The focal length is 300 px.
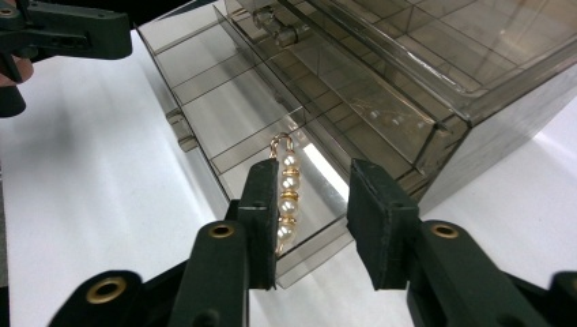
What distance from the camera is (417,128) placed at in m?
0.112

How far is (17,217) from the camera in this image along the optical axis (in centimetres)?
21.2

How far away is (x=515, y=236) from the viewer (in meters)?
0.179

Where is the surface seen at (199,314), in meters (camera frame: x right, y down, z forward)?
(-0.014, 0.024, 0.046)

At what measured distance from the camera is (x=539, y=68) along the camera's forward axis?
0.364ft

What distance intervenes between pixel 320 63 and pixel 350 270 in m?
0.119

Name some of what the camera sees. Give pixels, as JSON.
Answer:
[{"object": "pearl bracelet", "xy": [286, 198]}]

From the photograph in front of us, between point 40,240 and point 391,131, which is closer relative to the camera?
point 391,131

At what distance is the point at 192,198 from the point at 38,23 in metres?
0.126

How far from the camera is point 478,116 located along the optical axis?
0.099 meters

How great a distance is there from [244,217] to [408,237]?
0.039 metres

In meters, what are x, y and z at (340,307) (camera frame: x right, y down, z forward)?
(0.030, 0.081, 0.165)

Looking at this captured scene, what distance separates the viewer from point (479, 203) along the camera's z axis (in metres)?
0.192

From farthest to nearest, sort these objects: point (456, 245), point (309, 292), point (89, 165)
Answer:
1. point (89, 165)
2. point (309, 292)
3. point (456, 245)

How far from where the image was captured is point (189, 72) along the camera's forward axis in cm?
28.8

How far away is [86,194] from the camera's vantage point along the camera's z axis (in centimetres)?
21.9

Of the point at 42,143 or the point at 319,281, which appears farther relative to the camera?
the point at 42,143

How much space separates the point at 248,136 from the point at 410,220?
0.182 m
